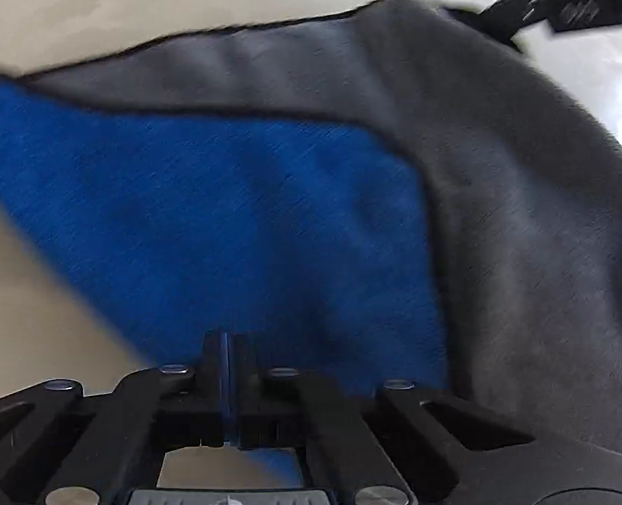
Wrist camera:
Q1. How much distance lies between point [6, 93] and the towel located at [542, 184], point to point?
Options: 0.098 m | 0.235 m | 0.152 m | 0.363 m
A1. 0.235 m

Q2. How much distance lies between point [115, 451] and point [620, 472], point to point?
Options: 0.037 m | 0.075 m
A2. 0.075 m

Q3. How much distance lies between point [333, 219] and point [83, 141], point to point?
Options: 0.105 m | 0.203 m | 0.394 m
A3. 0.105 m

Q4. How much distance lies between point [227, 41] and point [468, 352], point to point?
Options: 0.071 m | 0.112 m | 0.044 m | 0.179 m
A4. 0.179 m

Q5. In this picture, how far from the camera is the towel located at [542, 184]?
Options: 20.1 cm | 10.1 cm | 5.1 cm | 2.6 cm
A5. 20.1 cm

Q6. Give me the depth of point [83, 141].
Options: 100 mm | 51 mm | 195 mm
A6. 195 mm

